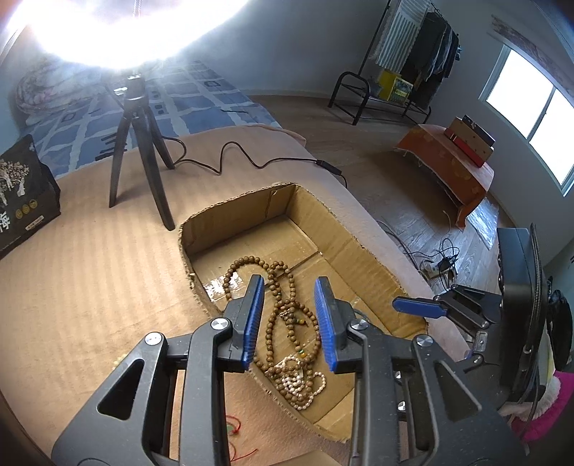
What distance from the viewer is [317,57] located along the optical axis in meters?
1.432

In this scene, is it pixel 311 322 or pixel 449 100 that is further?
pixel 449 100

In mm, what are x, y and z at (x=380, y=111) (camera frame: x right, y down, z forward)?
(1063, -1315, 2126)

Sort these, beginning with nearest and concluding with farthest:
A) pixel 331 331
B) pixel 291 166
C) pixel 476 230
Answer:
pixel 331 331, pixel 291 166, pixel 476 230

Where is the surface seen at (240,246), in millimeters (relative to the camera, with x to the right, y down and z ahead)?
(-59, 26, 273)

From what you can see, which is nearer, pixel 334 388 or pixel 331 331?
pixel 331 331

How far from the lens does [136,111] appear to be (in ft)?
0.594

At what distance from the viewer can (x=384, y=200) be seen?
101.0cm

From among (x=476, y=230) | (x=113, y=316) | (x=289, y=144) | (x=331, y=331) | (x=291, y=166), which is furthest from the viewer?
(x=476, y=230)

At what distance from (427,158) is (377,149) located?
35.7 cm

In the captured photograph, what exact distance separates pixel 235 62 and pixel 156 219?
146.5 centimetres

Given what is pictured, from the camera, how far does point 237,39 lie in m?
1.052

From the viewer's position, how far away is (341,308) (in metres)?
0.091

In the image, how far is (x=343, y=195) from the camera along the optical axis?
41.4 centimetres

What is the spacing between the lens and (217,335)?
0.233ft

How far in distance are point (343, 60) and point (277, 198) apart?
2007mm

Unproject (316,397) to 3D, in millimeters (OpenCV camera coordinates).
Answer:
(30, 177, 177)

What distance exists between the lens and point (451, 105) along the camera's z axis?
191.3cm

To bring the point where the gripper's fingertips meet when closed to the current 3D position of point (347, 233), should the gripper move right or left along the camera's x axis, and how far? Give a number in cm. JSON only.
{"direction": "right", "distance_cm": 7.0}

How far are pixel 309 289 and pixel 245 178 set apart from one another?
214mm

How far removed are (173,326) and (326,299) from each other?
186 mm

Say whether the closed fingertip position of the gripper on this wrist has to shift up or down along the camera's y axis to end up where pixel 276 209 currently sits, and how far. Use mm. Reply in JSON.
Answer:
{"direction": "up", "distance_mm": 58}

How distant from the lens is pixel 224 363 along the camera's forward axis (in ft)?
0.213

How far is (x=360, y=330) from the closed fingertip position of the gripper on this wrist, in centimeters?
6.3

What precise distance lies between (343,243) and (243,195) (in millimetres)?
133

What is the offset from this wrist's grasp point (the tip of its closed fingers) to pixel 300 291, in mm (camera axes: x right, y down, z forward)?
(15, 43, 126)

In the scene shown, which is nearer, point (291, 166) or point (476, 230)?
point (291, 166)
